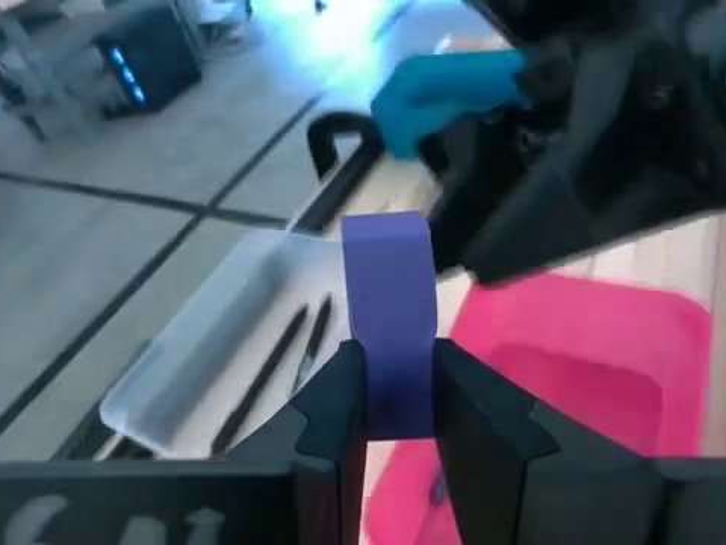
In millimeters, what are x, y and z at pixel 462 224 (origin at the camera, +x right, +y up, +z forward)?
(38, 18, 192)

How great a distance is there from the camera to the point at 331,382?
8.2cm

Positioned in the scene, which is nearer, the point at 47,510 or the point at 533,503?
the point at 47,510

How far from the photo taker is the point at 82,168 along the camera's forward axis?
2.774 meters

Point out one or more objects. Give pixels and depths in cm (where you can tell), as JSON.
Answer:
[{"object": "clear bin", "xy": [218, 341]}, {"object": "short purple-blue crayon", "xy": [389, 288], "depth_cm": 10.6}]

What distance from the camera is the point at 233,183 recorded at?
7.387ft

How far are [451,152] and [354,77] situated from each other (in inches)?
106.99

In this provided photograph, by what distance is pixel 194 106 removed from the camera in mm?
3005

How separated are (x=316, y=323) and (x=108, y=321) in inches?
64.90

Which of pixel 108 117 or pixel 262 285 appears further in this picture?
pixel 108 117

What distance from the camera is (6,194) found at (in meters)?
2.768

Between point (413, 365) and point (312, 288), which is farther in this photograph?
point (312, 288)

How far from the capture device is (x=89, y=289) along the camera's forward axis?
6.347 ft

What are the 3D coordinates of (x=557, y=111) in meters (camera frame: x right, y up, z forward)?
(0.078, 0.065, 0.200)

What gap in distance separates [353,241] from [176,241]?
6.828 ft

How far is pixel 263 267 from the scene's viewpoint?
418 millimetres

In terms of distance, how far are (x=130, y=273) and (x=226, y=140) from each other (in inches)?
38.31

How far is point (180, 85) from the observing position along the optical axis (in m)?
3.162
